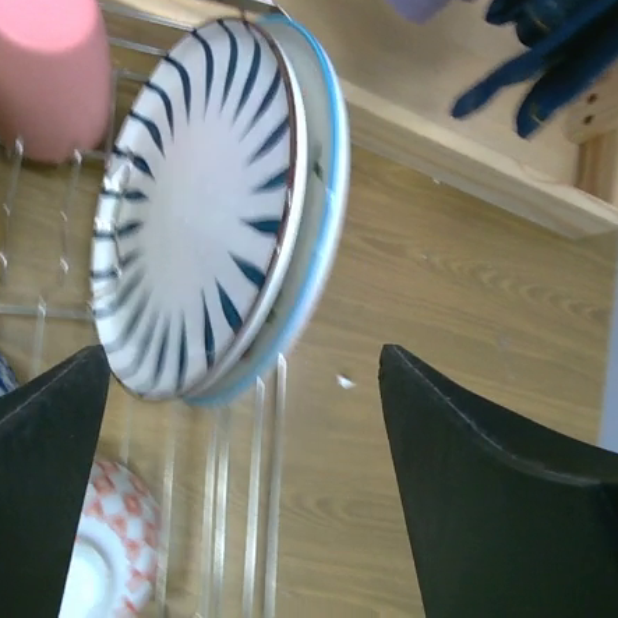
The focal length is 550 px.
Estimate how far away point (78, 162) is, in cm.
38.2
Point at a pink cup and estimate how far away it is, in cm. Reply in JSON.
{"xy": [45, 66], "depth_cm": 26.5}
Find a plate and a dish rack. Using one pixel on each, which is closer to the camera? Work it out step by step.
Plate: at (200, 205), depth ≈ 27.3 cm
Dish rack: at (11, 254), depth ≈ 36.5 cm
Comparison: 27.3 < 36.5
Answer: plate
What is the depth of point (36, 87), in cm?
27.6
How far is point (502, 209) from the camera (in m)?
0.506
